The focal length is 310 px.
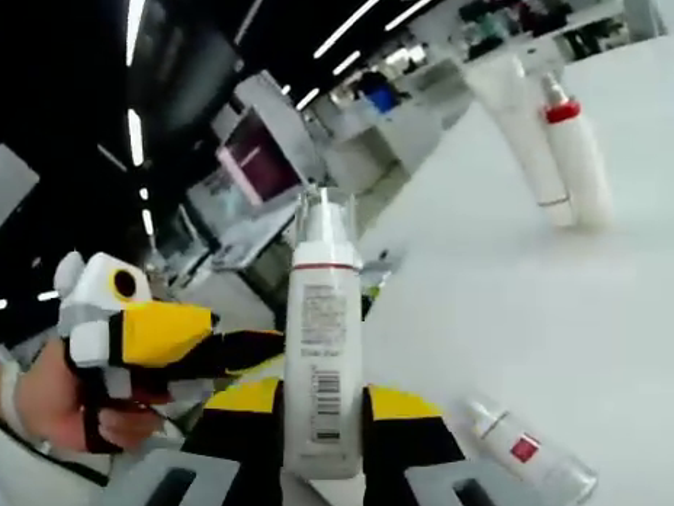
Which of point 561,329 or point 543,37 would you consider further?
point 543,37

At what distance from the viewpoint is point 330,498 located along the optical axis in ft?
0.664

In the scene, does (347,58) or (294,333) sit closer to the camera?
(294,333)

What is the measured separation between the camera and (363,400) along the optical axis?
0.097 meters

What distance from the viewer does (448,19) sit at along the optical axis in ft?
10.252

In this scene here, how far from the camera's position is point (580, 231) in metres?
0.245

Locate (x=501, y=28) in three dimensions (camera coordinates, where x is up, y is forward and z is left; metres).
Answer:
(2.704, 2.606, -2.050)

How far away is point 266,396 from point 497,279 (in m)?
0.278

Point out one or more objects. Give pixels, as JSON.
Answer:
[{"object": "small clear bottle", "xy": [519, 451]}]

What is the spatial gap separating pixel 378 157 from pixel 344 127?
558 mm

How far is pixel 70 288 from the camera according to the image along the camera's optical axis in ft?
0.534

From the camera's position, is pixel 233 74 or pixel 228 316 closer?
pixel 233 74

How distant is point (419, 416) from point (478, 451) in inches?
5.70

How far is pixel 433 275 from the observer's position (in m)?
0.375

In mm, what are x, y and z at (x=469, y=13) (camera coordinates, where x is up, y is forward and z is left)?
(3147, 2890, -1811)

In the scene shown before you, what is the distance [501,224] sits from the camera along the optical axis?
0.354m

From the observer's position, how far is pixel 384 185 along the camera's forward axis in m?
3.417

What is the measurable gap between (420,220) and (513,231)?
0.207 metres
